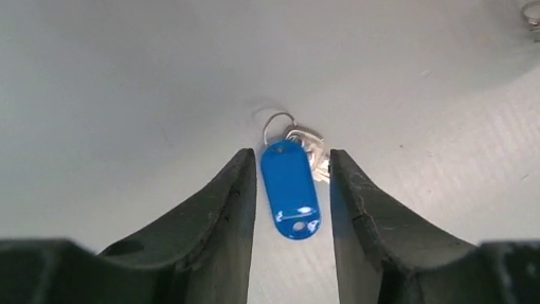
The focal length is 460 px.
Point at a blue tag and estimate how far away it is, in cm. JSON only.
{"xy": [286, 175], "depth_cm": 20.6}
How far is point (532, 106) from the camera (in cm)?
21.6
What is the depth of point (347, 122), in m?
0.21
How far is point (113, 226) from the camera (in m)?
0.21
